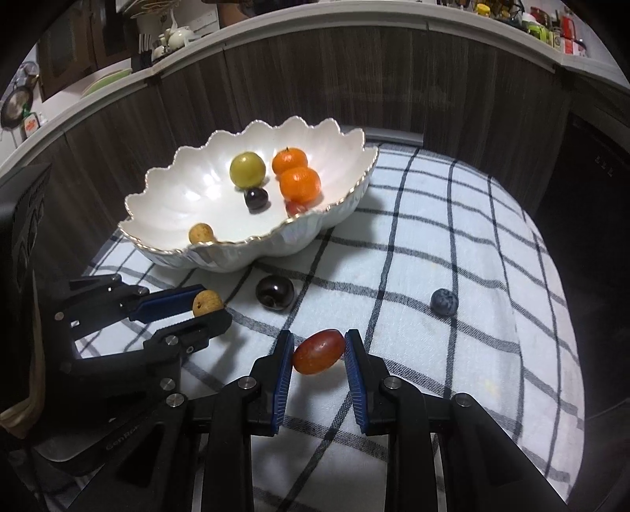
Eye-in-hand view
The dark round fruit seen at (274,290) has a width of 1 inch.
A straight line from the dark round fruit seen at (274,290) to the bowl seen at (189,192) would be 9 inches long.
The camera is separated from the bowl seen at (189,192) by 11 inches.
